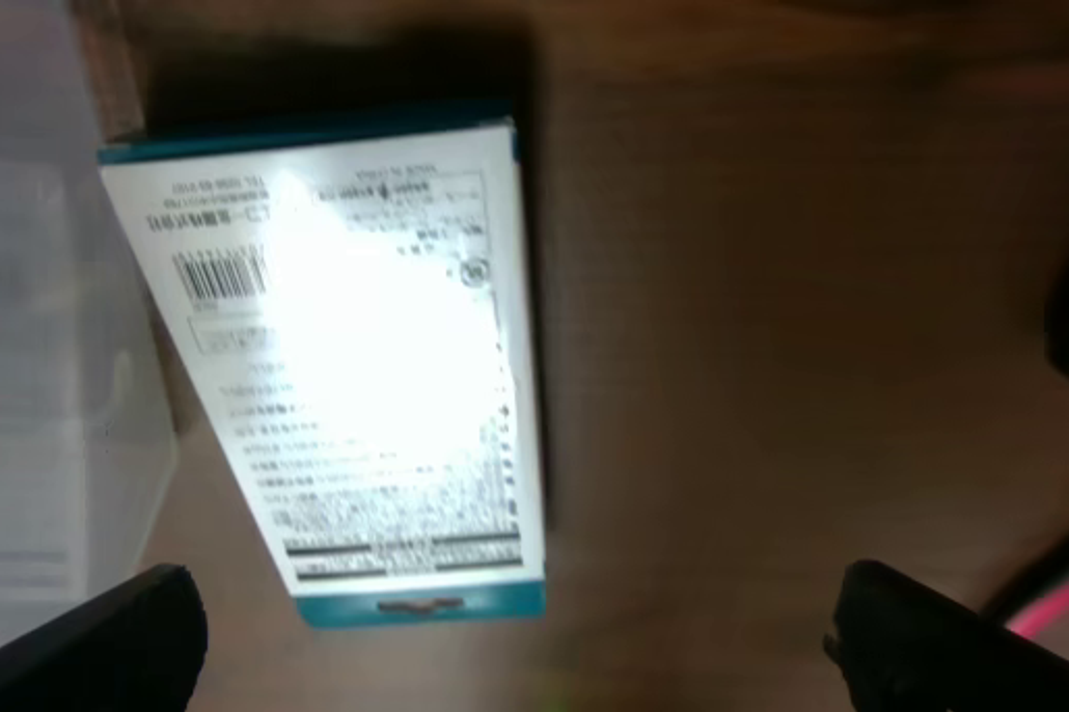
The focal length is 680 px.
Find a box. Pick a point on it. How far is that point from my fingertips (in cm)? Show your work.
Where the fingertips would meet: at (505, 618), depth ≈ 9.5 cm
Box: at (326, 235), depth ≈ 12.8 cm
Forward = object depth − fingertip depth = 12.8 − 9.5 = 3.3 cm
Right of the fingertips ≈ -3.4 cm
Down from the fingertips ≈ -6.1 cm
Total distance = √(forward² + right² + down²) = √(3.3² + (-3.4)² + (-6.1)²) = 7.7 cm
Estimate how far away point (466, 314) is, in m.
0.141
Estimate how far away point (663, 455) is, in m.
0.198
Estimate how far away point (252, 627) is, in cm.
24.2
